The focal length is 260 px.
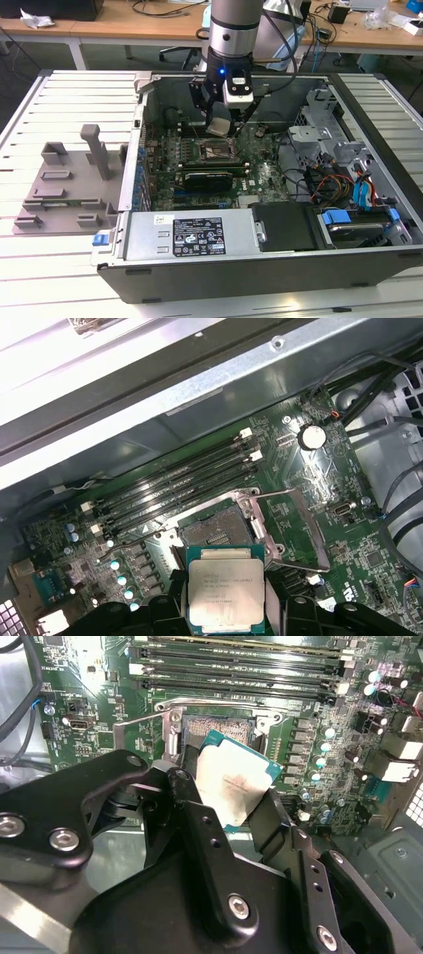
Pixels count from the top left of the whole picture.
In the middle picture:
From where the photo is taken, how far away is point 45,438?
8.6 cm

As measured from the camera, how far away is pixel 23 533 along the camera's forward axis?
9.47 inches

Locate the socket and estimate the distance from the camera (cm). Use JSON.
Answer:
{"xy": [211, 531], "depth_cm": 23.5}

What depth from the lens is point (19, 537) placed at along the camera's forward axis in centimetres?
20.3

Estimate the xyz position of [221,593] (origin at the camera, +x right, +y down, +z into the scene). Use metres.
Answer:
(0.006, 0.063, 0.145)

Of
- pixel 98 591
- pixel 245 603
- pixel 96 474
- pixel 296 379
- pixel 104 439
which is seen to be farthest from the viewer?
pixel 98 591

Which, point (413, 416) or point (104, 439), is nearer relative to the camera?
point (104, 439)

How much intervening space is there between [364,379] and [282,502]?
5.60 inches

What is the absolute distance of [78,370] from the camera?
255mm

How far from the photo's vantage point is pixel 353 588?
238 millimetres

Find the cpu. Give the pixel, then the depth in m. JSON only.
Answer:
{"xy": [226, 592], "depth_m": 0.145}

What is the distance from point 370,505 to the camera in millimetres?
236

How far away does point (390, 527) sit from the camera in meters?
0.248

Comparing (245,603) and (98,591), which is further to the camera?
(98,591)

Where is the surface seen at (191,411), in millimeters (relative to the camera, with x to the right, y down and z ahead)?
(-11, -38, 145)

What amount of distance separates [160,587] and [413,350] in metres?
0.302

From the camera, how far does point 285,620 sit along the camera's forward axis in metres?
0.097

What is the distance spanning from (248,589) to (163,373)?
11.8 centimetres

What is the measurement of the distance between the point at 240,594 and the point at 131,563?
0.133 metres
